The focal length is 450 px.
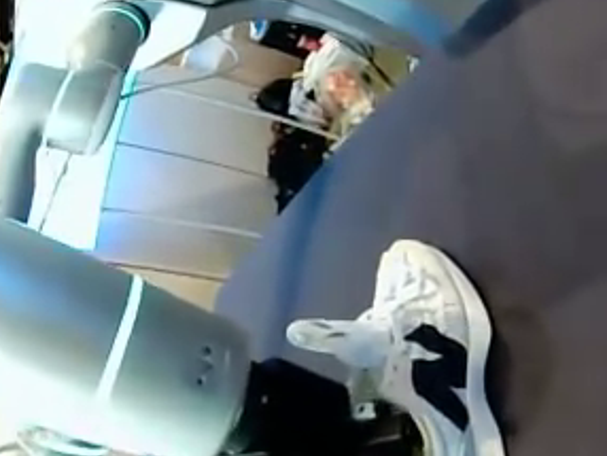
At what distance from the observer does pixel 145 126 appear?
2721mm

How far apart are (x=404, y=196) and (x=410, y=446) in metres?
0.33

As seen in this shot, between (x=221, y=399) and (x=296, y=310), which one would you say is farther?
(x=296, y=310)

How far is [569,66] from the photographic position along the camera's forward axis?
0.36m

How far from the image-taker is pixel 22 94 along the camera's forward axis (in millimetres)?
533

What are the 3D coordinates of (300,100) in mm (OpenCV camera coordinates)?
(-29, -806, 2745)

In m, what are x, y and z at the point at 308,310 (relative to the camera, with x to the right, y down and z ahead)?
(0.009, 0.136, 0.731)

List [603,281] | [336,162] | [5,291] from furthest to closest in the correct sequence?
[336,162] → [603,281] → [5,291]

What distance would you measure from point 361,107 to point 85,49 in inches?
76.82

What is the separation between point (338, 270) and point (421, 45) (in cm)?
55.4

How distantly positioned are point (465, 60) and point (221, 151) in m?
2.52

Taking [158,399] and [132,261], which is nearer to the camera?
[158,399]

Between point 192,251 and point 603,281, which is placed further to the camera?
point 192,251

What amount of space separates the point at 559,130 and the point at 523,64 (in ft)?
0.34

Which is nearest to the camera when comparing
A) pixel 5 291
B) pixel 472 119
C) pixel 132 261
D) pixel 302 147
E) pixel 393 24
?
pixel 5 291

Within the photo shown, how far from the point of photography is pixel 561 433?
280 millimetres

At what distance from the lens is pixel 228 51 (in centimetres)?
316.8

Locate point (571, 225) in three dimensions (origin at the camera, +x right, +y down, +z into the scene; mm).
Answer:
(222, -14, 330)

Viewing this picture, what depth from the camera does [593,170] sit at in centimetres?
32.2

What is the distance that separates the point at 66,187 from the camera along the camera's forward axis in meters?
1.95

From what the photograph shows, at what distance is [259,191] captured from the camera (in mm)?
2936

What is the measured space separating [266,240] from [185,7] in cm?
53.3

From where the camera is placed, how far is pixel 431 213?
506 mm
